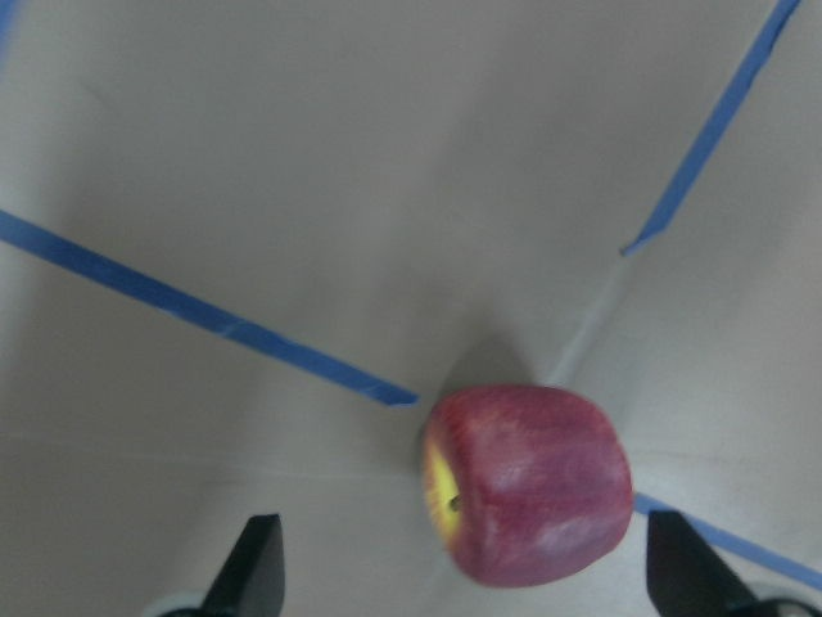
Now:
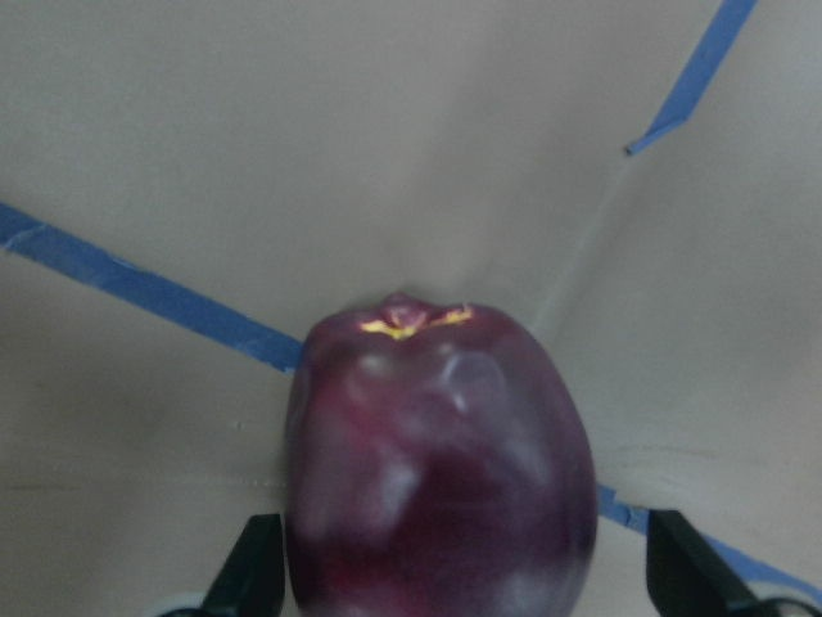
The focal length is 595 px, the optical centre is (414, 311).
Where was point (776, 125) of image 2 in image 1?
[730, 229]
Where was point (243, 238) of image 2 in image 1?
[368, 325]
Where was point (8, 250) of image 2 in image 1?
[227, 339]
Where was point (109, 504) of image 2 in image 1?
[282, 492]
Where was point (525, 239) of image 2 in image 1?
[552, 316]
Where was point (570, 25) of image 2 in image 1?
[583, 176]
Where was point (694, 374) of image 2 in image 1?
[670, 400]
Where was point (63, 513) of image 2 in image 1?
[254, 498]
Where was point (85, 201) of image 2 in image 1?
[273, 307]
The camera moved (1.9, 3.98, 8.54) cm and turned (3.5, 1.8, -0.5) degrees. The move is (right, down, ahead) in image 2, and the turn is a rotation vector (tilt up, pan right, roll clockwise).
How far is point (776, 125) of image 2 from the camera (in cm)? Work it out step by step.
In image 1: (730, 229)
Lens distortion: small
With the camera's turn undone = (730, 229) rotated by (-3.5, -1.8, 0.5) degrees = (705, 269)
Shift in y = 269 - 125 = 144 px
Pixels from centre = 269 - 311 = -42 px
Depth = (focal length * move down - pixels from centre * move ahead) / shift = (595 * 3.98 - (-42) * 8.54) / 144 = (2368.1 - (-358.68)) / 144 = 2726.78 / 144 = 18.9 cm
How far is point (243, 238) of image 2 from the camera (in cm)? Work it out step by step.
In image 1: (368, 325)
Lens distortion: small
With the camera's turn undone = (368, 325) rotated by (-3.5, -1.8, 0.5) degrees = (349, 361)
Shift in y = 361 - 238 = 123 px
Pixels from centre = 361 - 311 = 50 px
Depth = (focal length * move down - pixels from centre * move ahead) / shift = (595 * 3.98 - 50 * 8.54) / 123 = (2368.1 - 427) / 123 = 1941.1 / 123 = 15.8 cm
